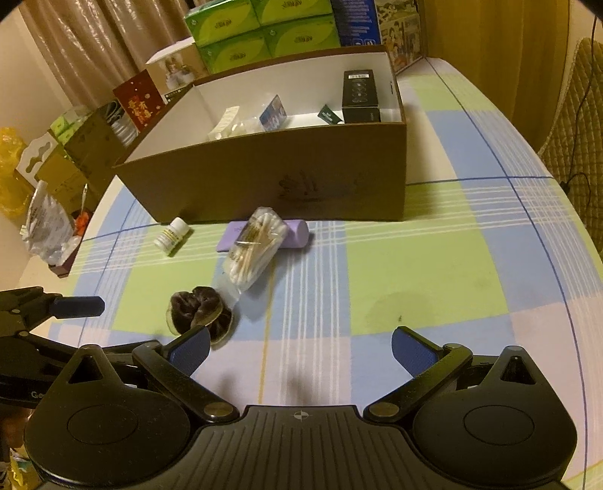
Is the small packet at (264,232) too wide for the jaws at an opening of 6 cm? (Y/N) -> N
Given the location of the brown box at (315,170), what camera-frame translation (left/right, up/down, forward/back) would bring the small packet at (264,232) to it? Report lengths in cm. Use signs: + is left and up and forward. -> (-4.6, +5.6, -1.0)
